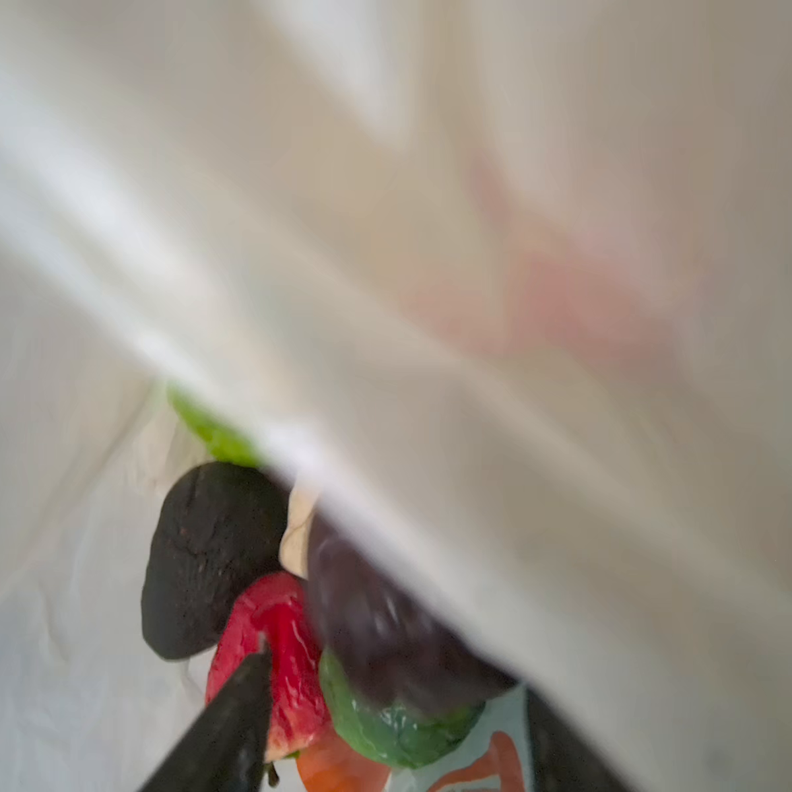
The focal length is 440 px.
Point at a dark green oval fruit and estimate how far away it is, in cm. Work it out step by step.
Position in the image: (222, 515)
Edge pixels: (150, 552), (266, 574)
Span in pixels = sqrt((266 - 150)^2 + (574 - 552)^2) = 118 px
Actual span ≈ 5.5 cm
Distance from the camera = focal length * actual span / span in pixels = 440 * 5.5 / 118 = 20.5 cm
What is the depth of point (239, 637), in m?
0.177
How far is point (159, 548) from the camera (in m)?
0.199
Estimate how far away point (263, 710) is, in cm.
8.8
